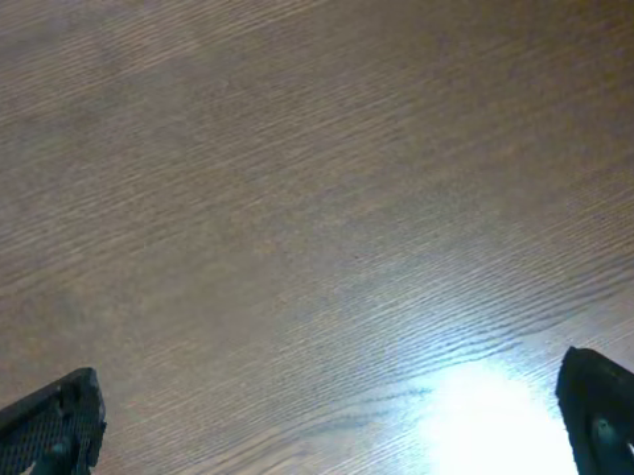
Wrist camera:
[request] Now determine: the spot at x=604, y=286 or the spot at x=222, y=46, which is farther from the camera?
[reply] spot at x=604, y=286
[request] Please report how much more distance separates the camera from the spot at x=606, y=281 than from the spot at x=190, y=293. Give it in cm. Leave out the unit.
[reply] 4.9
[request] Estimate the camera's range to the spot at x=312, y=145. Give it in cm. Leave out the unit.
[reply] 28.8
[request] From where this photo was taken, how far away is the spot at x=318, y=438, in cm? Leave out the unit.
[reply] 29.0
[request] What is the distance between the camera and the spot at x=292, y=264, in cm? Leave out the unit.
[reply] 28.6
